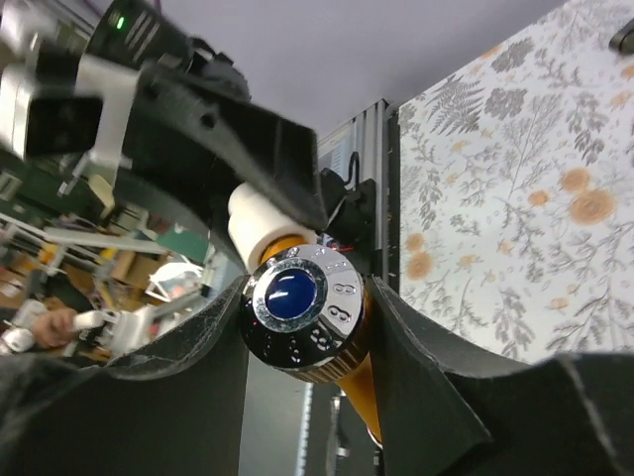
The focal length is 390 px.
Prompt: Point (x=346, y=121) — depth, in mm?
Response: About 845 mm

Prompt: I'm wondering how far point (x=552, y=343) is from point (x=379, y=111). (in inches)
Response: About 21.5 in

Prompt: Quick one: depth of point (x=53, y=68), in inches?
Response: About 7.8 in

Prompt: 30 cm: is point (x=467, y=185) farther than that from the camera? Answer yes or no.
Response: Yes

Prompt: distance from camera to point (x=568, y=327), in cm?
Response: About 35.6 cm

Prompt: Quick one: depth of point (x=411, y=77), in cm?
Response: About 73.9 cm

